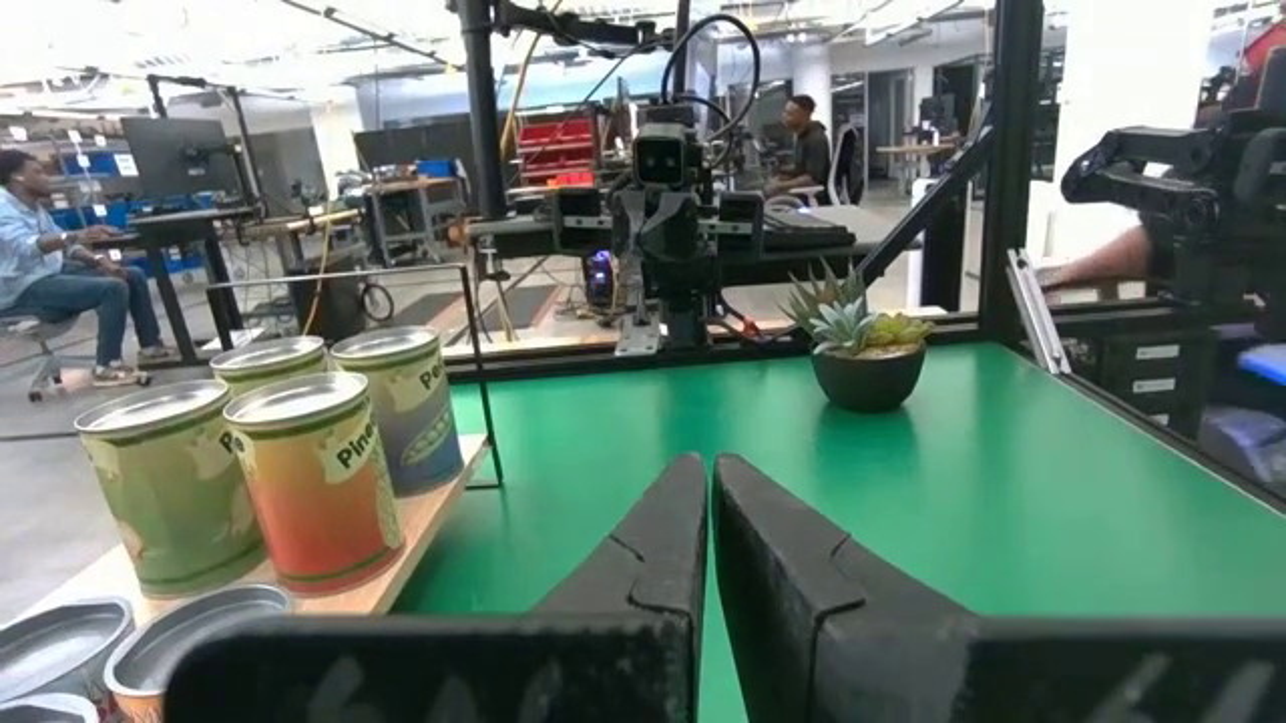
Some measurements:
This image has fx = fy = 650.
What distance separates the round can @ (306,432) from the camera (millimetres)?

308 mm

